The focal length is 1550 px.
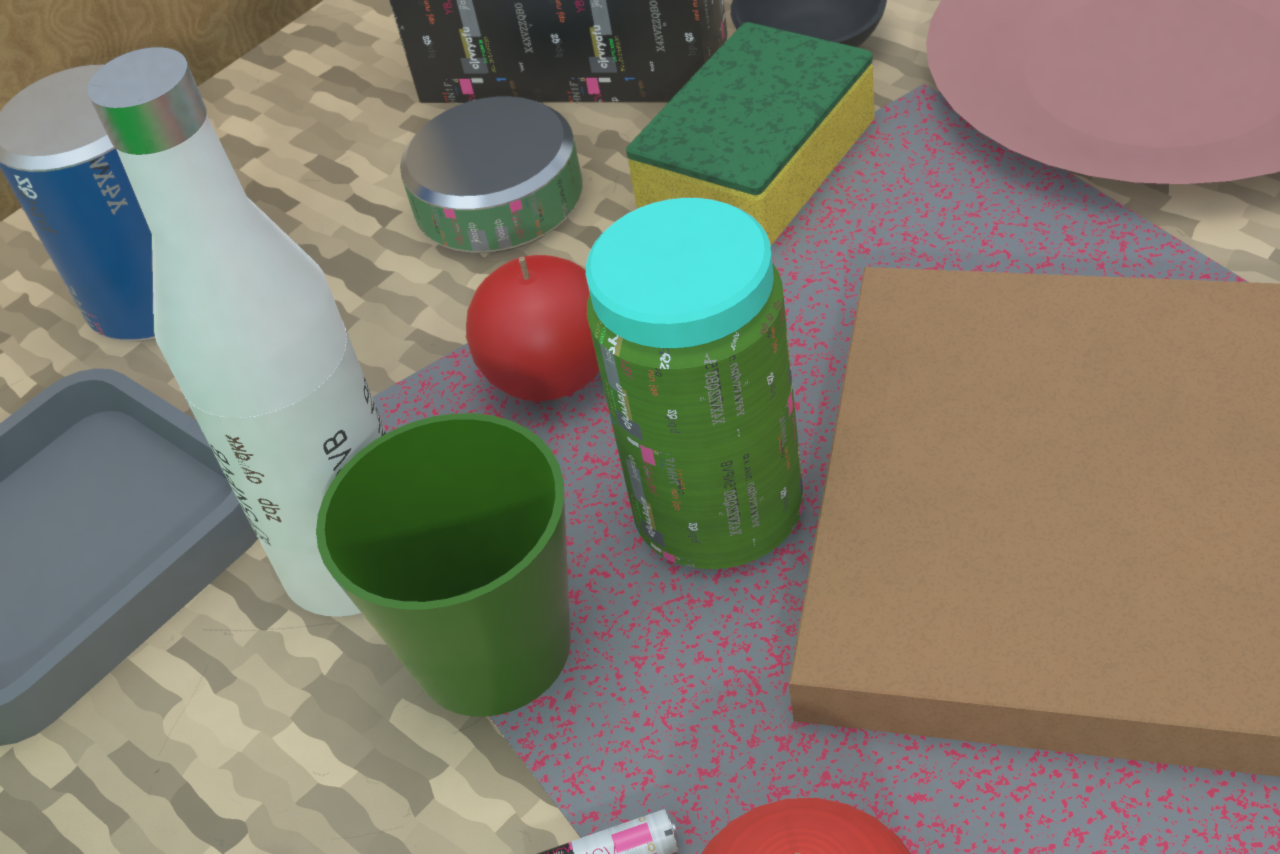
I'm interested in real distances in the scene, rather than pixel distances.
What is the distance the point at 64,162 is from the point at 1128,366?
1.459 feet

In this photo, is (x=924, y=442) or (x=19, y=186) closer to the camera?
(x=924, y=442)

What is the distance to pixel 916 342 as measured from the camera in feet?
2.05

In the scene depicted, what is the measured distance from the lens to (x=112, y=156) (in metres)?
0.66

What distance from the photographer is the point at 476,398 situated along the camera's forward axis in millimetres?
676

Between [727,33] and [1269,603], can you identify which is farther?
[727,33]

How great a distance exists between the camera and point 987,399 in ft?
1.97

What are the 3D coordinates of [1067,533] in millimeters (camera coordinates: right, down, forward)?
(152, 38, 551)

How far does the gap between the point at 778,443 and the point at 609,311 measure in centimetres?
8.8

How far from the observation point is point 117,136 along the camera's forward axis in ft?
1.50

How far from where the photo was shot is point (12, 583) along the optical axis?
639mm

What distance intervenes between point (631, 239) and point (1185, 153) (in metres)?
0.32

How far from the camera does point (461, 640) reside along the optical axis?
1.685ft

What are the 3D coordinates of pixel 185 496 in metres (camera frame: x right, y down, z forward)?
(-0.193, 0.030, 0.658)

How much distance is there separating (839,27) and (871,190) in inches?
5.27

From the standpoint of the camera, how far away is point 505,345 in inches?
24.81

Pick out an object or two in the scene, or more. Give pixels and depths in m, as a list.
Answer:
- jar [698, 380]: 0.512 m
- sponge [757, 125]: 0.713 m

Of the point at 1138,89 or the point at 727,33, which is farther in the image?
the point at 727,33
